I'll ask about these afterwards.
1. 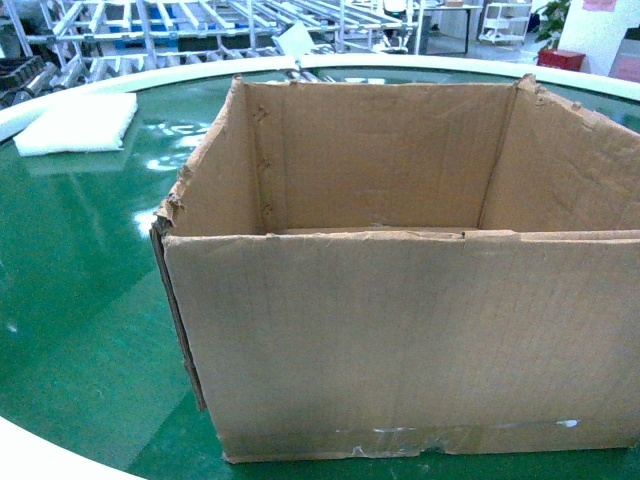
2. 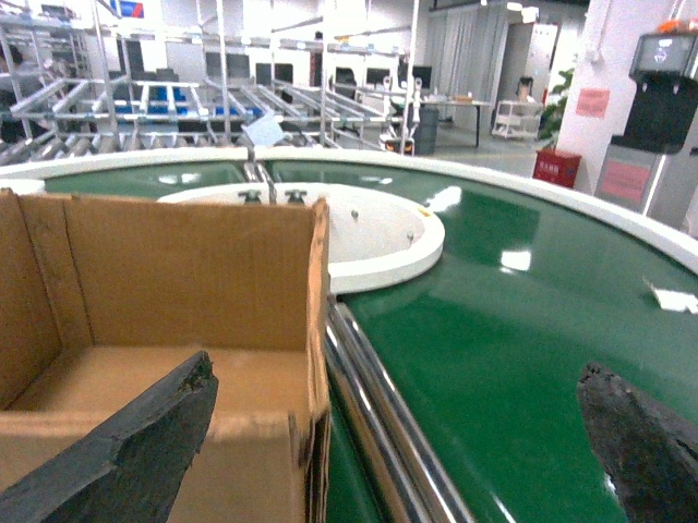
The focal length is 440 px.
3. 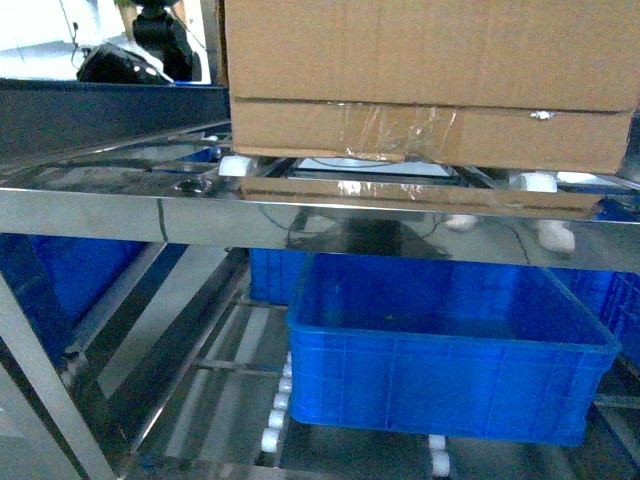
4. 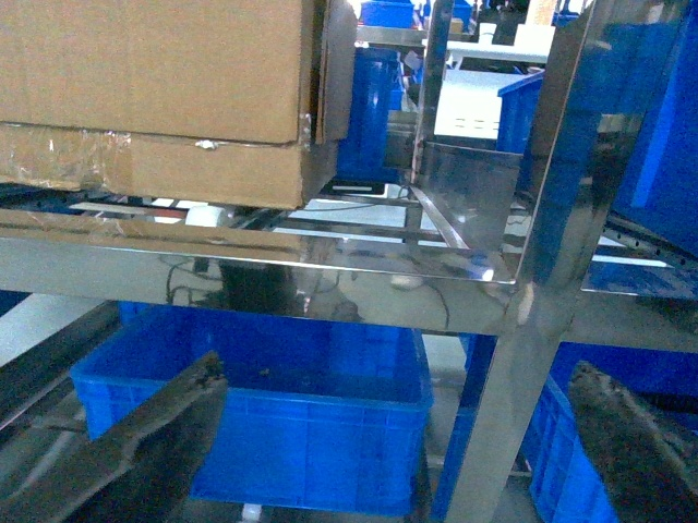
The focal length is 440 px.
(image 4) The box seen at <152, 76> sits twenty-eight centimetres from the gripper's fingertips.
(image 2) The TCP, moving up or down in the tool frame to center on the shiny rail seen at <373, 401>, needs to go thirty centimetres down.
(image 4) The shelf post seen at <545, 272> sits seventeen centimetres from the gripper's fingertips.
